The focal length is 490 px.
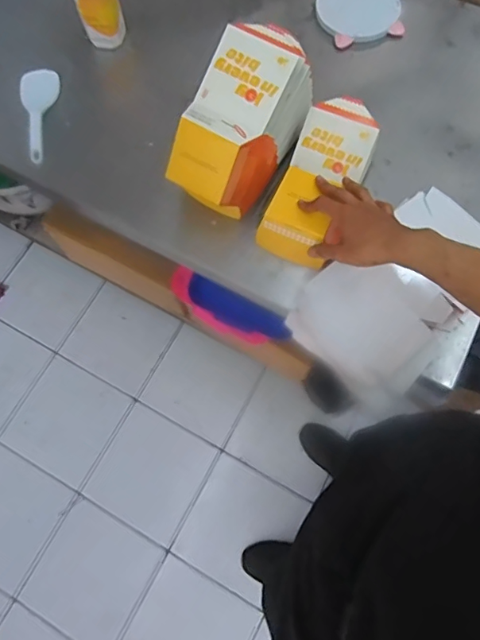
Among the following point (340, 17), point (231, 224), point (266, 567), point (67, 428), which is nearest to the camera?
point (231, 224)

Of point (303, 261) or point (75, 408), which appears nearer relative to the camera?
point (303, 261)

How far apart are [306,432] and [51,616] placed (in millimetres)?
814

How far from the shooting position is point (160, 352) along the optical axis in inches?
61.33

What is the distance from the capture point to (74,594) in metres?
1.33

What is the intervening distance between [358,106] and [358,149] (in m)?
0.06

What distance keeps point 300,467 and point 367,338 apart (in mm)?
853

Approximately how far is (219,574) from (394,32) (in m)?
1.31

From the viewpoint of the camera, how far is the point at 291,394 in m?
1.57

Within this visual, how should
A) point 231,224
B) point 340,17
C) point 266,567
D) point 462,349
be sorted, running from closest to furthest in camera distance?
point 462,349 → point 231,224 → point 340,17 → point 266,567

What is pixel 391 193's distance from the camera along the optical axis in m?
0.77

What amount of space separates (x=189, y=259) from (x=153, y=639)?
1.07 meters

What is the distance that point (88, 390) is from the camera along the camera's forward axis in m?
1.47

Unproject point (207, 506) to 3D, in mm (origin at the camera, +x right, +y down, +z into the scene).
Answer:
(-89, 514, 1387)

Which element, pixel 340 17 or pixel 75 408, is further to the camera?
pixel 75 408

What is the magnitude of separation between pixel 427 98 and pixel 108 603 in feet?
4.58

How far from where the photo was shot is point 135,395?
58.27 inches

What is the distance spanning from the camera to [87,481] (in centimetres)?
141.0

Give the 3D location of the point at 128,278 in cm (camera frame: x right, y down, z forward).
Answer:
(-29.6, -11.1, 129.6)

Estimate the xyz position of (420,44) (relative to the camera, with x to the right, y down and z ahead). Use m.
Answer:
(0.314, -0.482, 0.828)

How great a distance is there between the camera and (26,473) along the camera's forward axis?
1.41 m

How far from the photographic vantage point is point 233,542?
135.1cm

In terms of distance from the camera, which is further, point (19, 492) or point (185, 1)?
point (19, 492)
